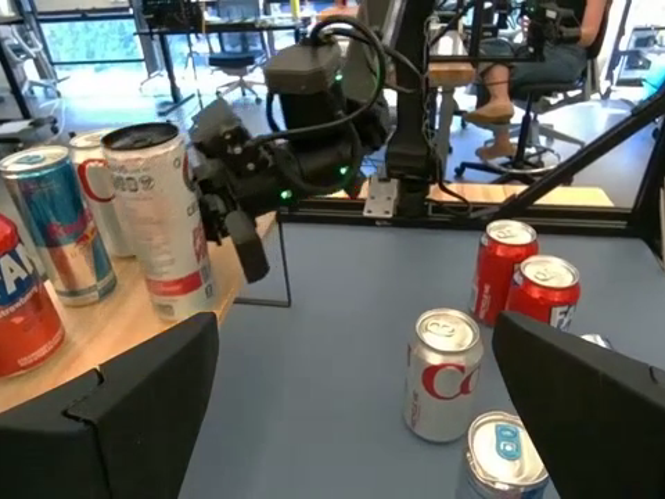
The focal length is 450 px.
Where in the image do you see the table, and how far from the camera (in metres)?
(455, 75), 1.903 metres

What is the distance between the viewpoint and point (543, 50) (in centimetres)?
202.2

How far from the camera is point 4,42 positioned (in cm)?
349.0

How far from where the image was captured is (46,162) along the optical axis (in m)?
0.341

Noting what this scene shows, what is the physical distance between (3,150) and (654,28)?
5125mm

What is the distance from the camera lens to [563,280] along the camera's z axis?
0.456 metres

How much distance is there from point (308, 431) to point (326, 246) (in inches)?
14.17

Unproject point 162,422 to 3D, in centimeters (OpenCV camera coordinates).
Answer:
(-2.9, 3.0, 7.5)

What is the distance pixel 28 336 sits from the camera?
1.067ft

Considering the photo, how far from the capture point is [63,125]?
12.388 ft

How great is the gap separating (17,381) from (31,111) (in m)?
4.346

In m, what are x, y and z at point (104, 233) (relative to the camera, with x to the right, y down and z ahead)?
(-0.231, -0.016, 0.444)

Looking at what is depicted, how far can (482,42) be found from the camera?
2.118 m

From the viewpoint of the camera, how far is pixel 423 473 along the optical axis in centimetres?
41.5

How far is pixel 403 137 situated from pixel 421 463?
1.548 feet

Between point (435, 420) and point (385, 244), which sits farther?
point (385, 244)

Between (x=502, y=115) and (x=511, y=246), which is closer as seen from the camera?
(x=511, y=246)

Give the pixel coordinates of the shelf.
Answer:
(144, 336)

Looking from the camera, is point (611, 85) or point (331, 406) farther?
point (611, 85)
